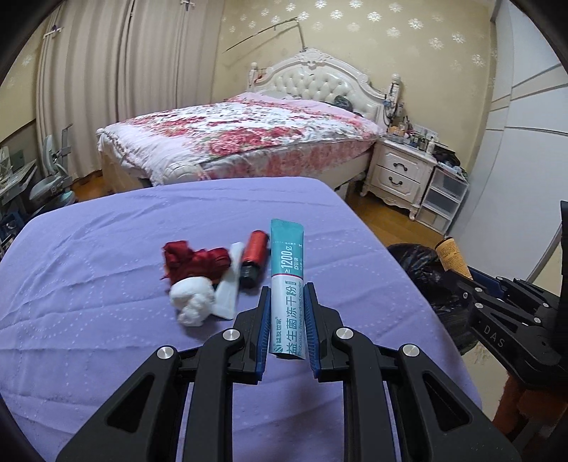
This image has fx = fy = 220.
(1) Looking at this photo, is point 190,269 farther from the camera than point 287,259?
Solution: Yes
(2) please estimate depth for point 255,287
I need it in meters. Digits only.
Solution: 0.221
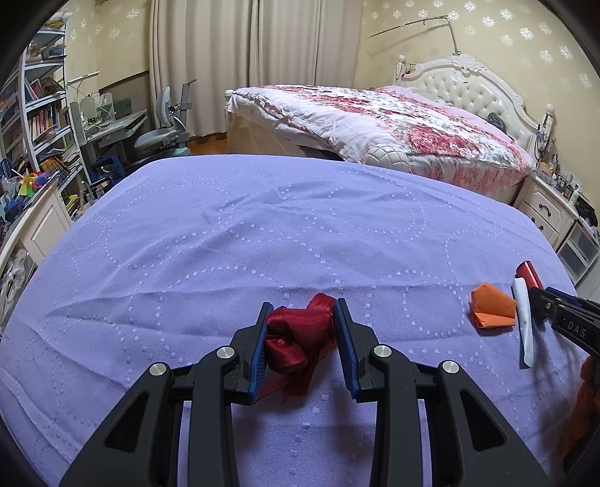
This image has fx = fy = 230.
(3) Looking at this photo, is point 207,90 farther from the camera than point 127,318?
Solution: Yes
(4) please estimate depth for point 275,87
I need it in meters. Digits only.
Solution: 1.231
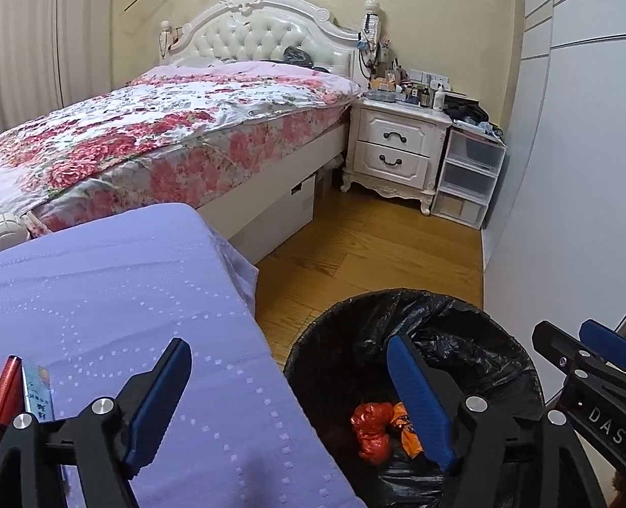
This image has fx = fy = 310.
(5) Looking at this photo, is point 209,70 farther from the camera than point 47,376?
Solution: Yes
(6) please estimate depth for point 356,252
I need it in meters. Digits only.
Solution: 1.363
